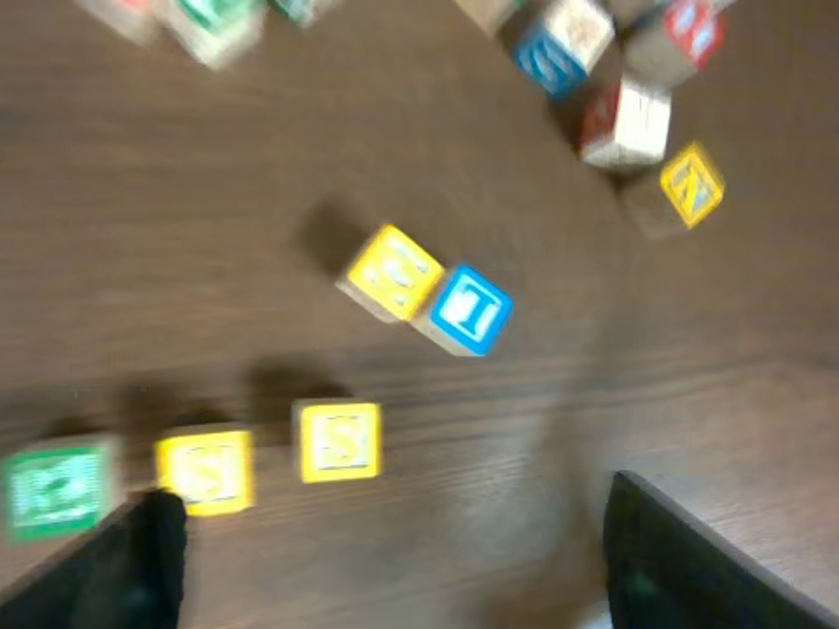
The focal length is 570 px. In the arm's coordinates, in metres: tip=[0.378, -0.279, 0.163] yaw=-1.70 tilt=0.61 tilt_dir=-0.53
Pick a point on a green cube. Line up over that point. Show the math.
Green cube: at (62, 486)
Where the gripper would land: (274, 424)
Gap right in the image ≈ -0.078 m
Gap up in the image ≈ -0.018 m
Image right, in the arm's axes = (cos(yaw), sin(yaw)) = (cos(-1.70), sin(-1.70)) = (-0.129, -0.992)
Image up, in the arm's axes = (-sin(yaw), cos(yaw)) = (0.992, -0.129)
Move = gap right * image right + gap up * image up = -0.078 * (-0.129, -0.992) + (-0.018) * (0.992, -0.129) = (-0.008, 0.080) m
Goal = tip + move = (0.378, -0.279) + (-0.008, 0.080) = (0.370, -0.199) m
Length of the move = sqrt((-0.008)^2 + 0.080^2) = 0.080 m
Lined up before moving (within 0.02 m)? 0.080 >= 0.02, so no
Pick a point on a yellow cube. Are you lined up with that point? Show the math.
Yellow cube: at (205, 456)
Where the gripper would land: (274, 424)
Gap right in the image ≈ -0.028 m
Gap up in the image ≈ -0.009 m
Image right, in the arm's axes = (cos(yaw), sin(yaw)) = (cos(-1.70), sin(-1.70)) = (-0.129, -0.992)
Image up, in the arm's axes = (-sin(yaw), cos(yaw)) = (0.992, -0.129)
Move = gap right * image right + gap up * image up = -0.028 * (-0.129, -0.992) + (-0.009) * (0.992, -0.129) = (-0.005, 0.029) m
Goal = tip + move = (0.378, -0.279) + (-0.005, 0.029) = (0.373, -0.250) m
Length of the move = sqrt((-0.005)^2 + 0.029^2) = 0.029 m
Lined up (within 0.02 m)? 0.029 >= 0.02, so no
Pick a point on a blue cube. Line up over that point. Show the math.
Blue cube: at (462, 322)
Where the gripper would land: (274, 424)
Gap right in the image ≈ 0.078 m
Gap up in the image ≈ 0.046 m
Image right, in the arm's axes = (cos(yaw), sin(yaw)) = (cos(-1.70), sin(-1.70)) = (-0.129, -0.992)
Image up, in the arm's axes = (-sin(yaw), cos(yaw)) = (0.992, -0.129)
Move = gap right * image right + gap up * image up = 0.078 * (-0.129, -0.992) + 0.046 * (0.992, -0.129) = (0.036, -0.083) m
Goal = tip + move = (0.378, -0.279) + (0.036, -0.083) = (0.414, -0.362) m
Length of the move = sqrt(0.036^2 + (-0.083)^2) = 0.090 m
Lined up before moving (within 0.02 m)? 0.090 >= 0.02, so no
